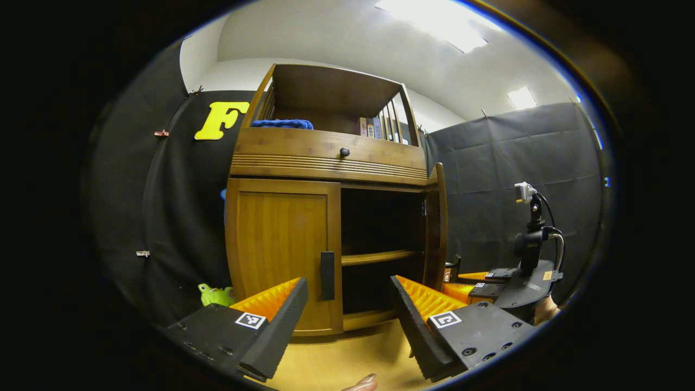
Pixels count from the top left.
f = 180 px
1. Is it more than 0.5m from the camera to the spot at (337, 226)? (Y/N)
N.
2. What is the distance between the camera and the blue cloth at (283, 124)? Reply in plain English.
In camera coordinates, the blue cloth at (283, 124) has a depth of 0.451m.
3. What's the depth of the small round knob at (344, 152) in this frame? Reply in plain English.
The estimated depth of the small round knob at (344, 152) from the camera is 0.422m.
